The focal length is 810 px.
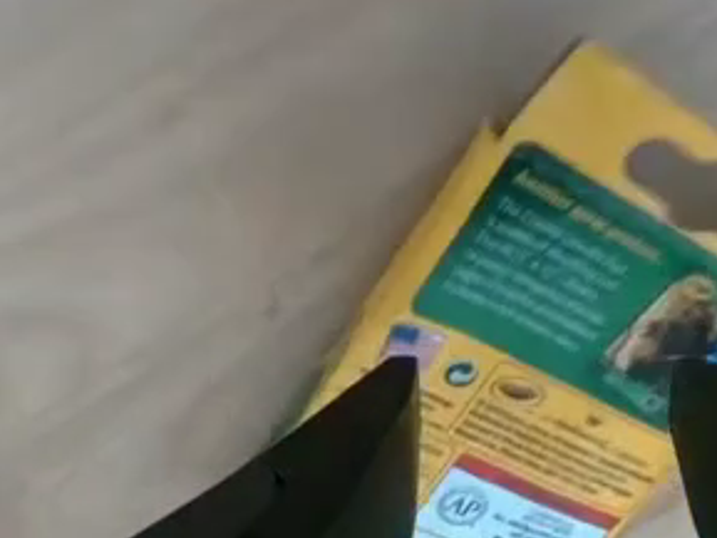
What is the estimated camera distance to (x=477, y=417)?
0.14m

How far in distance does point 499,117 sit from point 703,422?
0.185ft

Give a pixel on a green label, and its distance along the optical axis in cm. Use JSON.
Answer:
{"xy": [594, 261], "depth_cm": 12.6}

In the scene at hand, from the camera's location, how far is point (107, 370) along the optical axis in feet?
0.47

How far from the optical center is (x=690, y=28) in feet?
0.39

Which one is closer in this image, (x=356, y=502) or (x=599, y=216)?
(x=356, y=502)

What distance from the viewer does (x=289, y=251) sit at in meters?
0.13

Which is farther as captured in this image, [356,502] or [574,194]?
[574,194]

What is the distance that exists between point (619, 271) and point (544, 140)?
2.6cm

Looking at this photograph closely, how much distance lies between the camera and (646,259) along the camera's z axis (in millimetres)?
126

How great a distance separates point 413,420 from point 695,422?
3.4cm

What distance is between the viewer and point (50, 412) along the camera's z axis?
14.5 cm

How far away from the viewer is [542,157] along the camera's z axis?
0.12 m

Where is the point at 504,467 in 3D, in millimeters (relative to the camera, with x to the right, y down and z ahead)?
(27, 36, 144)

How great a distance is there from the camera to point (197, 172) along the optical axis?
0.412 feet

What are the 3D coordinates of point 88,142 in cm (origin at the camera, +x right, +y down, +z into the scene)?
(-3.9, -1.9, 12.3)

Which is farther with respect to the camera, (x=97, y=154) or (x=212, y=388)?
(x=212, y=388)
